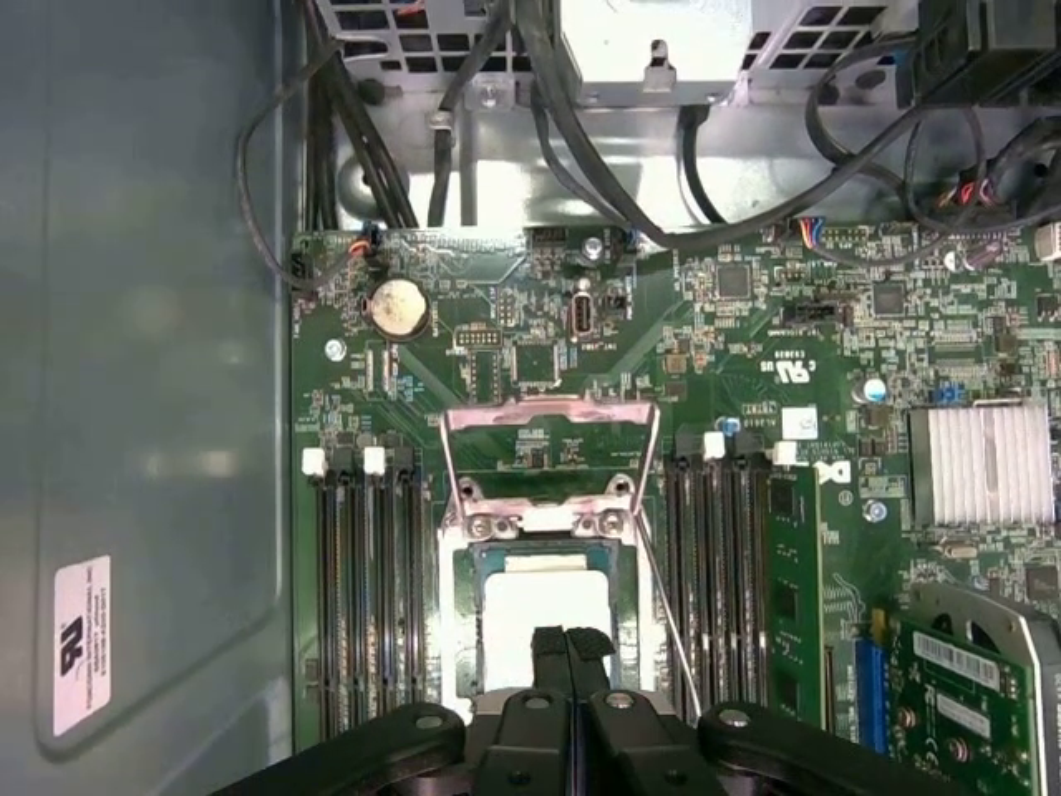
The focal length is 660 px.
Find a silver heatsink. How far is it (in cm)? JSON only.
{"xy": [982, 456], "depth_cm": 23.2}
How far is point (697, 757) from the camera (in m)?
0.09
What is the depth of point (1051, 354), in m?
0.24
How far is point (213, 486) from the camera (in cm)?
18.2
